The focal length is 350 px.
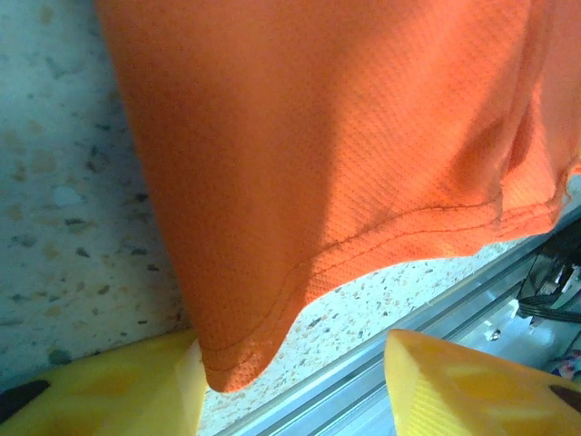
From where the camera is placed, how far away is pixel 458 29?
0.079 m

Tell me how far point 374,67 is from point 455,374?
0.064 metres

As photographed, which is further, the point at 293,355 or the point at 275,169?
the point at 293,355

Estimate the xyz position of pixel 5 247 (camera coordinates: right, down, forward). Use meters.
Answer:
(-0.046, 0.005, 0.057)

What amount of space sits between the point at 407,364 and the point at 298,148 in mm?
52

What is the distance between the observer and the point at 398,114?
0.084m

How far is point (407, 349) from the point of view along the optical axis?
3.01 inches

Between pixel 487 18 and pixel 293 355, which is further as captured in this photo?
pixel 293 355

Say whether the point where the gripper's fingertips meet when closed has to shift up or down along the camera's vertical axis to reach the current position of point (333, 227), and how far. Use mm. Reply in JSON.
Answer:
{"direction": "up", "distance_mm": 32}

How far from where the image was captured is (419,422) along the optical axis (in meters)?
0.069

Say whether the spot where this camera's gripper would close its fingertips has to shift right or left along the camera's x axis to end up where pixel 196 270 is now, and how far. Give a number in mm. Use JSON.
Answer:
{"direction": "left", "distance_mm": 19}

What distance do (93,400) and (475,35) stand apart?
0.109 metres

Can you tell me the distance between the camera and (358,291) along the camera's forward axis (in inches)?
4.93

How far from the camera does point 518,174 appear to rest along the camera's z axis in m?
0.119

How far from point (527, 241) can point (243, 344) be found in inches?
8.05

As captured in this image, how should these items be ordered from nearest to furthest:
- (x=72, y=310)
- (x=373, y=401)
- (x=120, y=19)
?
(x=120, y=19), (x=72, y=310), (x=373, y=401)

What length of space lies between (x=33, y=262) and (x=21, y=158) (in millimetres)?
19

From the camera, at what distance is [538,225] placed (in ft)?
0.456

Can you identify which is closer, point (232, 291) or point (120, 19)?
point (120, 19)

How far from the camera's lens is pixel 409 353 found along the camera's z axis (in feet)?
0.245

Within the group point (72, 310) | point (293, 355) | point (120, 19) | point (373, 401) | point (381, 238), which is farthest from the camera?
point (373, 401)

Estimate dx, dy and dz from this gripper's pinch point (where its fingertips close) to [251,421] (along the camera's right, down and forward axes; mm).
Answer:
(-15, 40, 34)

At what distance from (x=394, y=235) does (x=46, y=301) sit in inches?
3.37

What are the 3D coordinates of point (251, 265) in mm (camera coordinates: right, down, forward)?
(-8, 10, 73)

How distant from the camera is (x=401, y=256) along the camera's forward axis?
4.24 inches

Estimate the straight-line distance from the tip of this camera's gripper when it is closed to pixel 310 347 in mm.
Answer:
36

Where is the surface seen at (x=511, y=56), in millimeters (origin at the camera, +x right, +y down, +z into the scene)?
(54, -39, 86)
